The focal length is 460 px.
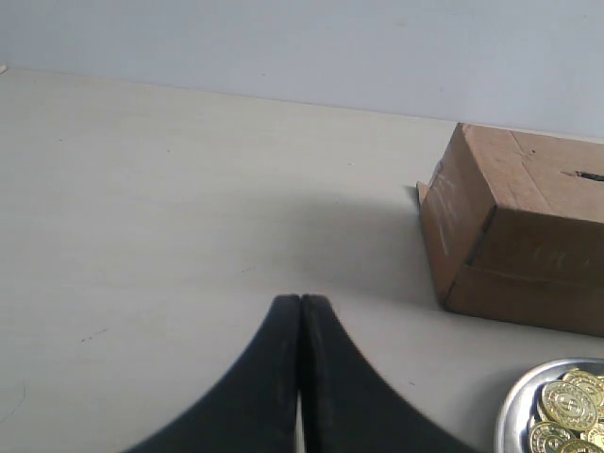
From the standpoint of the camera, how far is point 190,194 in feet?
1.492

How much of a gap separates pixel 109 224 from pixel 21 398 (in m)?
0.164

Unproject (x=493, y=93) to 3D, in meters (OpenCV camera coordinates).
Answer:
(0.274, -0.159, 0.666)

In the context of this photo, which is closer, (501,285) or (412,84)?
(501,285)

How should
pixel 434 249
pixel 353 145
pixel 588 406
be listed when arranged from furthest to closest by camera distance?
pixel 353 145 > pixel 434 249 > pixel 588 406

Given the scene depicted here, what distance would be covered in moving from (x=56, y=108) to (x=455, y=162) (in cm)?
46.8

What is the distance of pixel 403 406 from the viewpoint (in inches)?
2.82

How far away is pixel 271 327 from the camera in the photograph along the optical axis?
3.79 inches

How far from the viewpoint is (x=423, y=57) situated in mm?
633

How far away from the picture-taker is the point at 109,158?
0.491m

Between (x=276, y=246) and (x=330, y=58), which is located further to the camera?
(x=330, y=58)

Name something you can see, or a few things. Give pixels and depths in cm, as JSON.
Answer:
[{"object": "box", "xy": [528, 246], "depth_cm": 32.4}, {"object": "plate", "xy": [515, 406], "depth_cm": 29.4}]

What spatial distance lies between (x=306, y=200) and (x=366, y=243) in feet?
0.267

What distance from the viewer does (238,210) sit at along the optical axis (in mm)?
443

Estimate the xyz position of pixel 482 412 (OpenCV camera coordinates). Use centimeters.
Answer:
(11.7, 13.3, 30.1)

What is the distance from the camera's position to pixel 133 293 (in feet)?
1.135

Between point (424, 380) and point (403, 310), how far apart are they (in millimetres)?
61

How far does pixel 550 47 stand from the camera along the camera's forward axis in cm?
62.6
